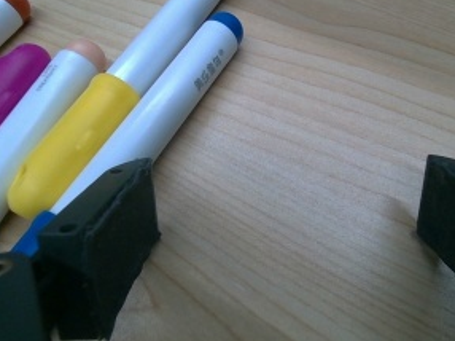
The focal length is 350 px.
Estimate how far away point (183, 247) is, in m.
0.10
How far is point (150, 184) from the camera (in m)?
0.09
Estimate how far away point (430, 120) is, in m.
0.12
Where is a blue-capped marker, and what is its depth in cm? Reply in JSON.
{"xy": [143, 134], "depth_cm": 10.2}
